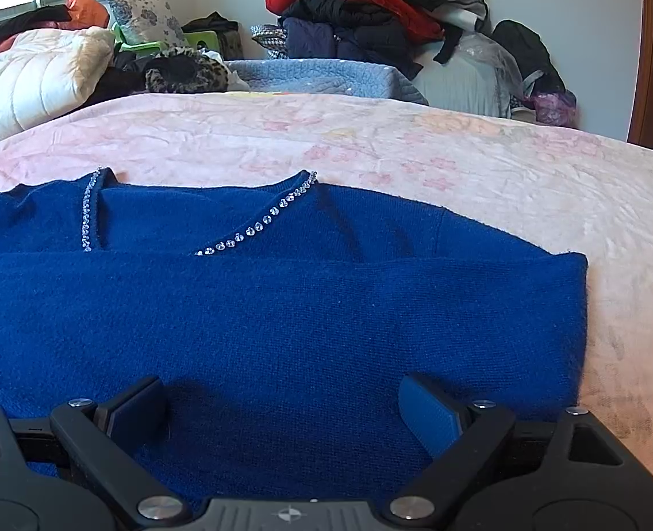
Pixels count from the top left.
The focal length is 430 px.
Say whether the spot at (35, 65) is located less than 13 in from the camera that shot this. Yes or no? no
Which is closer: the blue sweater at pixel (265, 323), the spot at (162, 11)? Of the blue sweater at pixel (265, 323) and the spot at (162, 11), the one in front from the camera's view is the blue sweater at pixel (265, 323).
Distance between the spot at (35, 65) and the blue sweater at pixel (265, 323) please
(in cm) Between the spot at (35, 65) and the blue sweater at pixel (265, 323), the distance is 69.8 cm.
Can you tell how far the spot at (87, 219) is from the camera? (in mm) The estimated depth of the spot at (87, 219) from the camera is 259 mm.
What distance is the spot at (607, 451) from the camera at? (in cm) The camera is separated from the spot at (607, 451) by 6.8 cm.
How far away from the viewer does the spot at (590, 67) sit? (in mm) Seen from the camera, the spot at (590, 67) lies at a depth of 1613 mm.
